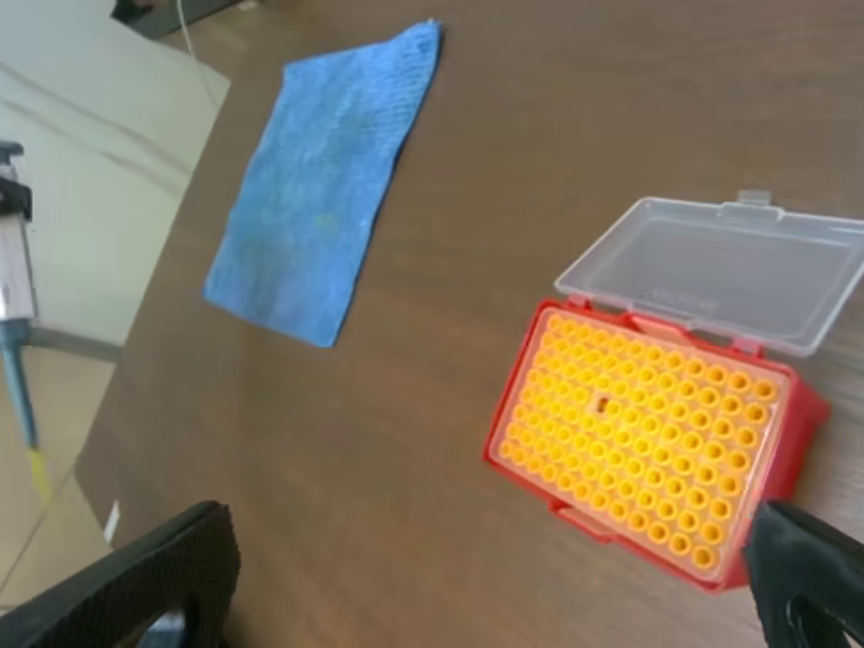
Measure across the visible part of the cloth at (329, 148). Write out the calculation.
Physical size ≈ 30.2 cm
Edges: (265, 327), (367, 46)
Size in pixels = √((367 - 265)² + (327 - 46)²) = 299 px
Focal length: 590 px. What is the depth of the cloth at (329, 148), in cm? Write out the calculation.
Distance = focal length × physical size / size in pixels = 590 × 30.2 / 299 = 59.6 cm
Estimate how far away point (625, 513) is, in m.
0.230
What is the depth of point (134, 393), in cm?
75.8
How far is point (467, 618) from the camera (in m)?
0.334
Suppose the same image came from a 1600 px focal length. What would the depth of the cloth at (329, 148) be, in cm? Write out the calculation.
Distance = focal length × physical size / size in pixels = 1600 × 30.2 / 299 = 161.6 cm
